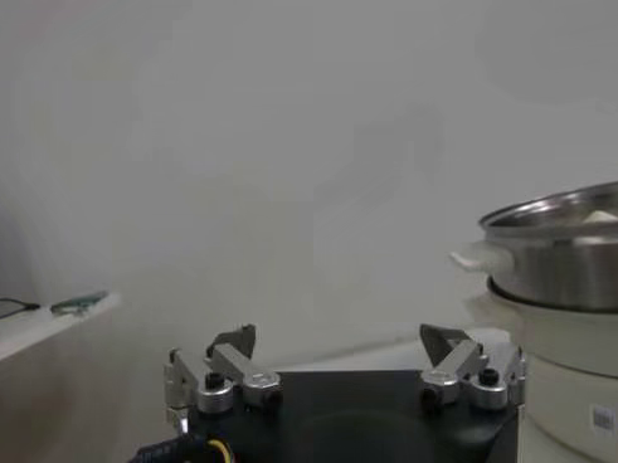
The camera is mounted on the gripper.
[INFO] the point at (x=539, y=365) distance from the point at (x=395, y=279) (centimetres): 37
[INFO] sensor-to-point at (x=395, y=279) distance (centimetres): 74
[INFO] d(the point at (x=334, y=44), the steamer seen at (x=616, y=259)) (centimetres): 56
